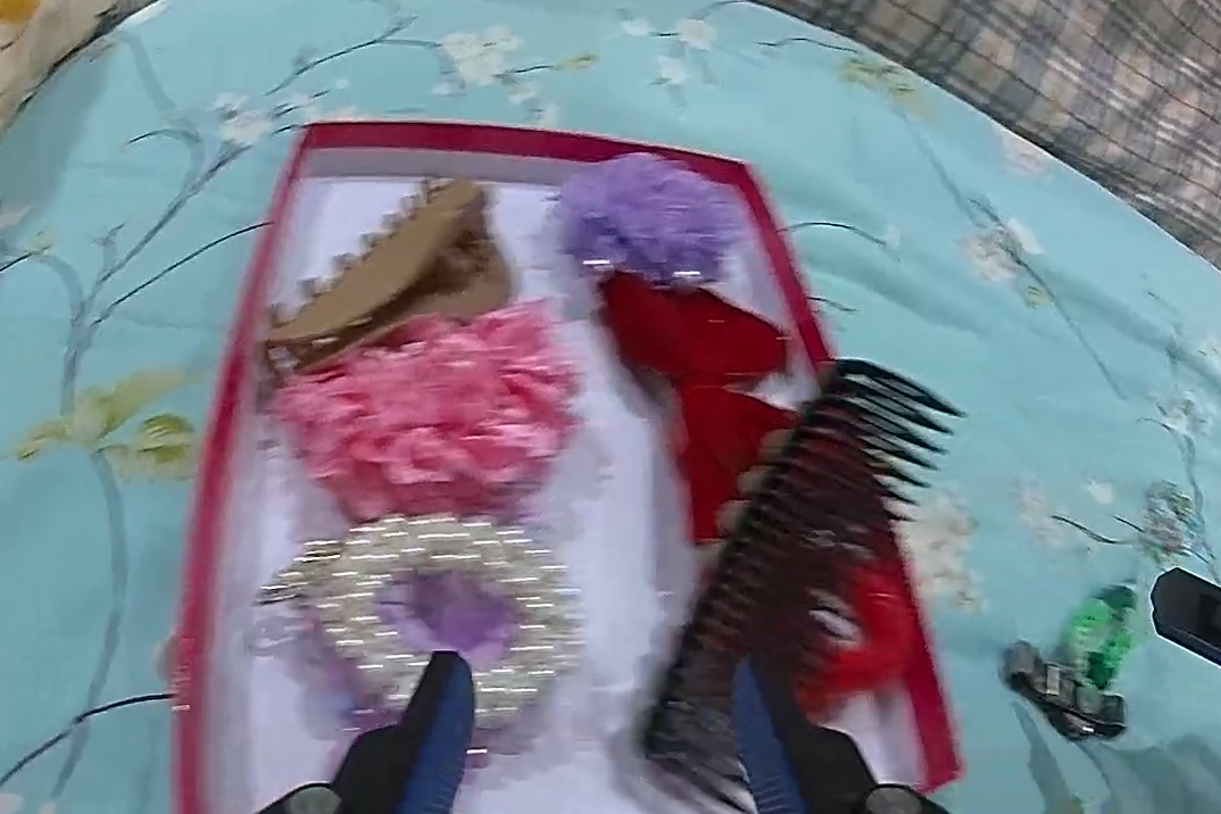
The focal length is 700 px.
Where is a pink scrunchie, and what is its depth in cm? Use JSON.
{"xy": [432, 416], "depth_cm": 19.1}
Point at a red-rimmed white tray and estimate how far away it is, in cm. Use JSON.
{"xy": [227, 473], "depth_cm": 19.1}
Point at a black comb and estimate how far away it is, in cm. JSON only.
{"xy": [796, 541], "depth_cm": 19.8}
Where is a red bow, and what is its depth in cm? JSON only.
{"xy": [705, 348], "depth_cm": 25.0}
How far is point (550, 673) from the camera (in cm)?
16.6
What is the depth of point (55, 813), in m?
0.132
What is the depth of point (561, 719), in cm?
18.8
